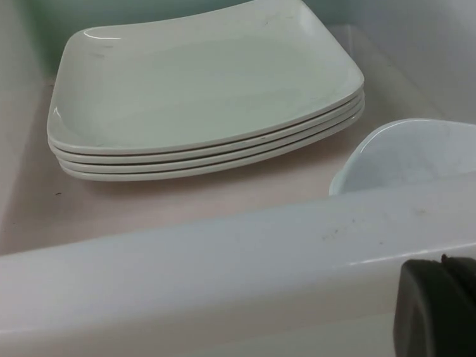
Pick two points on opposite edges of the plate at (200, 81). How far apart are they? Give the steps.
True span ≈ 23.1 cm
Edges: (51, 105), (345, 52)
Apparent span = sqrt((345 - 51)^2 + (105 - 52)^2) = 299 px
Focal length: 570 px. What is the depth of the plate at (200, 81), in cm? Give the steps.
Depth = focal length * true span / apparent span = 570 * 23.1 / 299 = 44.0 cm
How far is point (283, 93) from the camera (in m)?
0.448
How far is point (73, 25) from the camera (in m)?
0.580
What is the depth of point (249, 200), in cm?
37.7
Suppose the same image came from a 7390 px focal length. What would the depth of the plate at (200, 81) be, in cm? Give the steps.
Depth = focal length * true span / apparent span = 7390 * 23.1 / 299 = 570.9 cm
